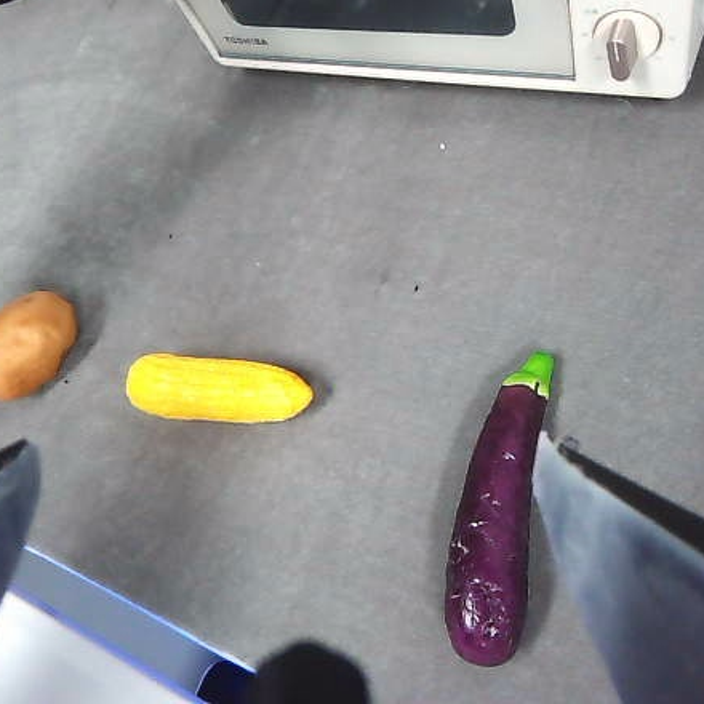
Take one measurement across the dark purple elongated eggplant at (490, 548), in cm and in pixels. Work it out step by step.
True size ≈ 15.0 cm
Edges: (477, 664), (511, 374)
Size in pixels = √((511 − 477)² + (664 − 374)²) = 292 px
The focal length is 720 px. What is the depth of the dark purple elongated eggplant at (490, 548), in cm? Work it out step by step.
Distance = focal length × true size ÷ size in pixels = 720 × 15.0 ÷ 292 = 37.0 cm
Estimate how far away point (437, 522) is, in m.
0.414
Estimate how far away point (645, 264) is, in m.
0.430
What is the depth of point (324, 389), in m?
0.474
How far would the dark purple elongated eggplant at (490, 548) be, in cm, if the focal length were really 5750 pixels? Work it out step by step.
Distance = focal length × true size ÷ size in pixels = 5750 × 15.0 ÷ 292 = 295.4 cm
